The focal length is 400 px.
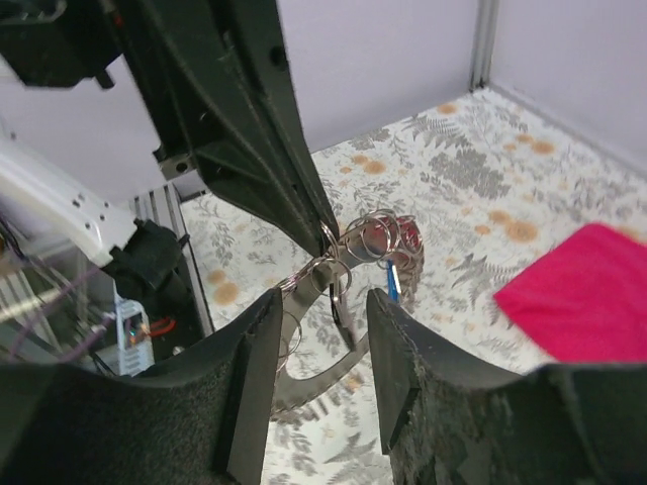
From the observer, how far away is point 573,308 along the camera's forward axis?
47.9 cm

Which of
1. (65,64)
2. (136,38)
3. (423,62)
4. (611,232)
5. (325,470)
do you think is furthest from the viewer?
(423,62)

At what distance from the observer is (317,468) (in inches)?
16.45

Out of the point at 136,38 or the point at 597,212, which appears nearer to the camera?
the point at 136,38

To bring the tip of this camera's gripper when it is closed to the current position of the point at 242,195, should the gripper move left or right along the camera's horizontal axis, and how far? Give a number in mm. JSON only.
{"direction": "left", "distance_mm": 41}

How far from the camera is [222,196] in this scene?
199 mm

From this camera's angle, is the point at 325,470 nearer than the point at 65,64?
No

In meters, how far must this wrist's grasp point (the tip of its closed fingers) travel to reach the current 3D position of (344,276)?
0.041

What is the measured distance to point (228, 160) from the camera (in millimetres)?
180

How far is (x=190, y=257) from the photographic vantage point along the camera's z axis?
64.4 centimetres

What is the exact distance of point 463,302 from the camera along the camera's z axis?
52.4cm

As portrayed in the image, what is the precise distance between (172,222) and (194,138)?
0.570 meters

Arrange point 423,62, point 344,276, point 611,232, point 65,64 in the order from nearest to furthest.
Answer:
point 344,276
point 65,64
point 611,232
point 423,62

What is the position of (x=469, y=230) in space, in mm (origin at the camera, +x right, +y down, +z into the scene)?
(218, -25, 605)

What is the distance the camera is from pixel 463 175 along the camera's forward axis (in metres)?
0.690

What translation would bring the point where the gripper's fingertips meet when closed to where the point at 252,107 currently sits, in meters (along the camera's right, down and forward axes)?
(-0.029, -0.075, 0.009)

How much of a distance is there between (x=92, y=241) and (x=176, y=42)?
370 millimetres

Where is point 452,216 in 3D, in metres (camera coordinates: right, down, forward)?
(0.199, -0.048, 0.629)

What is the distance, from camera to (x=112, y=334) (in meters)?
0.572

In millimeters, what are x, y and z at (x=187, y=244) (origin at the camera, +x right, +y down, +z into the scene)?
(-233, -5, 661)

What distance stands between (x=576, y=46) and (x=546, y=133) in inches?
5.83

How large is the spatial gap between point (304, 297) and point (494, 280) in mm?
440

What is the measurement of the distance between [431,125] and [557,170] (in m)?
0.254

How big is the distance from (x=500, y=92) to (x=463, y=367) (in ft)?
3.050

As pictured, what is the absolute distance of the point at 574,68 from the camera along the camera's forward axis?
696 millimetres

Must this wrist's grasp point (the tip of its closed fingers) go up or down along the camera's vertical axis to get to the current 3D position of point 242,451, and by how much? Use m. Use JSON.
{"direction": "down", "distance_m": 0.023}
